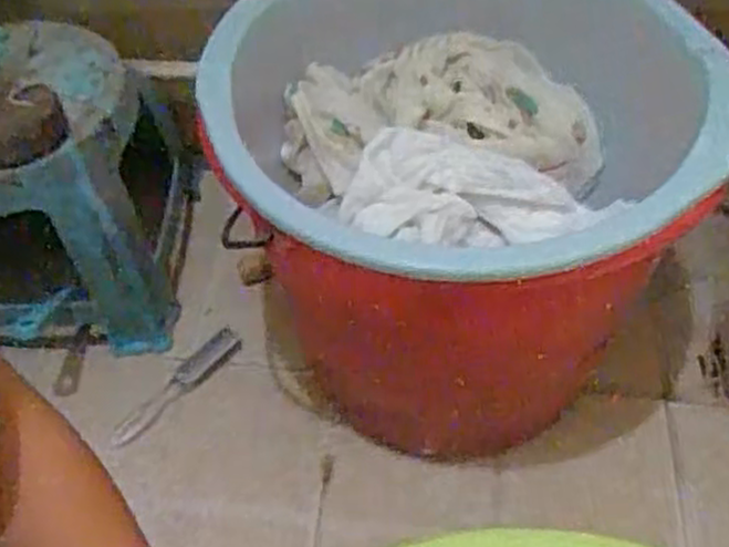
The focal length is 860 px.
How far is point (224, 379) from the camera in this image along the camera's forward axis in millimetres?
841

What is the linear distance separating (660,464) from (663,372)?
0.318 ft

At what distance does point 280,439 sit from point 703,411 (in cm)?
38.5

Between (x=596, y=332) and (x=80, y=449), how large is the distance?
624 mm

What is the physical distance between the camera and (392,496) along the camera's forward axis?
30.55 inches

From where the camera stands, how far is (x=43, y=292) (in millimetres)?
804

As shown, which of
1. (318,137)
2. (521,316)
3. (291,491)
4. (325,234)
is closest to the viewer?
(325,234)

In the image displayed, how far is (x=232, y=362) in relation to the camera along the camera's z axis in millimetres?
852

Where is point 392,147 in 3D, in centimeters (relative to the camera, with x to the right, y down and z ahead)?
(1.9, -8.8, 60.0)

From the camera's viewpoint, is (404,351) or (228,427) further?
(404,351)

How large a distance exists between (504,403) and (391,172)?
0.375 meters

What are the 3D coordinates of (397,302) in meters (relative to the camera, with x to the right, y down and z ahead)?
(0.033, 0.029, 0.882)

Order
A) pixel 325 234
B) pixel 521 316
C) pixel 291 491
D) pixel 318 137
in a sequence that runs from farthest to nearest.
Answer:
pixel 521 316, pixel 291 491, pixel 318 137, pixel 325 234

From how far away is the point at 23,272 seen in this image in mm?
787

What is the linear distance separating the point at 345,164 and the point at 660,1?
274mm

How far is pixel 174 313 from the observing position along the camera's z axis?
85.7cm

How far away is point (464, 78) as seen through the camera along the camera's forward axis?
0.681 metres

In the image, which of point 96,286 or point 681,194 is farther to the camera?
point 96,286

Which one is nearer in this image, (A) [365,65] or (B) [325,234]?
(B) [325,234]

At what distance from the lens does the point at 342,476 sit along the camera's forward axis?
78.5cm

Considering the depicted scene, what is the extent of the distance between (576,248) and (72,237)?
470 millimetres

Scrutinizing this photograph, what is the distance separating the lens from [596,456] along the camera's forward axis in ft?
2.635

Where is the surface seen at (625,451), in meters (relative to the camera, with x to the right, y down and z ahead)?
(0.234, 0.160, 0.803)
